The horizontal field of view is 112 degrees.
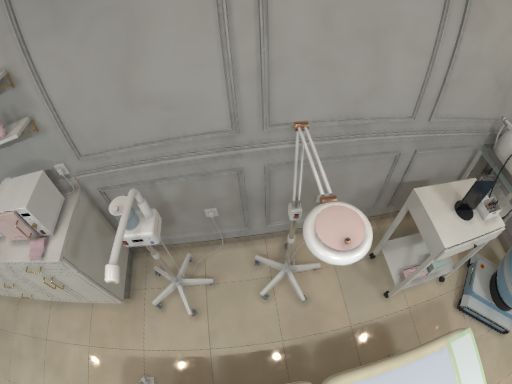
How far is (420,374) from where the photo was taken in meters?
0.850

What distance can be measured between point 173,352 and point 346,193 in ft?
5.537

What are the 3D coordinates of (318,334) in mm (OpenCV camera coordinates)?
(435, 992, 1609)

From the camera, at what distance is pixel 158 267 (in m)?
1.986

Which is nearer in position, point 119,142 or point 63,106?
point 63,106

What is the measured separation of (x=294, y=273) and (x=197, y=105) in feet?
4.598

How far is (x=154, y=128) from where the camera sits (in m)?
1.195

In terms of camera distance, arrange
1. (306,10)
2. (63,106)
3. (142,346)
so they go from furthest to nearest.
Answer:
(142,346), (63,106), (306,10)

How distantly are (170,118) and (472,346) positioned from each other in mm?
1912

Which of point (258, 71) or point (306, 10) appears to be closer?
point (306, 10)

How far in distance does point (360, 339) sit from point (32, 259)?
2.152 meters

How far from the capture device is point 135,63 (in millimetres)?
925

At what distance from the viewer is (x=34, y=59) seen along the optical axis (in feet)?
2.504

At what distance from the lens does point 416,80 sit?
113.2 centimetres

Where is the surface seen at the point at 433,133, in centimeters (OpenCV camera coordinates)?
(116.8, -38.5, 142.6)

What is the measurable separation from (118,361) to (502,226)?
108.51 inches

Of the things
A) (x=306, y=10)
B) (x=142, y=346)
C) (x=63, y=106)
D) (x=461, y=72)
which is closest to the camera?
(x=306, y=10)

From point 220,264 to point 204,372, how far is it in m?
0.845

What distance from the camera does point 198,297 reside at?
182.4 cm

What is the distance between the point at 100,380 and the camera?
1.356 m

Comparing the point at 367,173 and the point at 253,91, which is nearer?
the point at 253,91

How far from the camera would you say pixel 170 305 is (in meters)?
1.781

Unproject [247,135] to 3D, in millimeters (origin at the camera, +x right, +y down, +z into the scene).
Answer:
(-43, -288, 1316)
